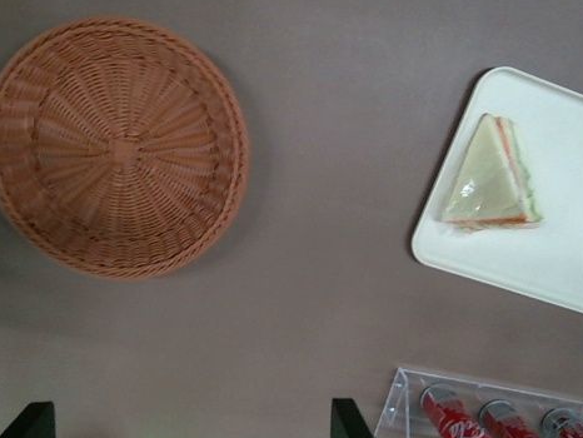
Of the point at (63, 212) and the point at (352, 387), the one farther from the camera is the point at (352, 387).
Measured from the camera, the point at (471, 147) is 62.3 centimeters away.
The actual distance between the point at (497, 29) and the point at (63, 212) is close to 56.8 centimeters.
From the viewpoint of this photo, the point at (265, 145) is 59.8 centimeters away.
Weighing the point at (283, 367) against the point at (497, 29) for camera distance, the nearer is the point at (497, 29).
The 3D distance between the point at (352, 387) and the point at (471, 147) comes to 36.9 centimeters.
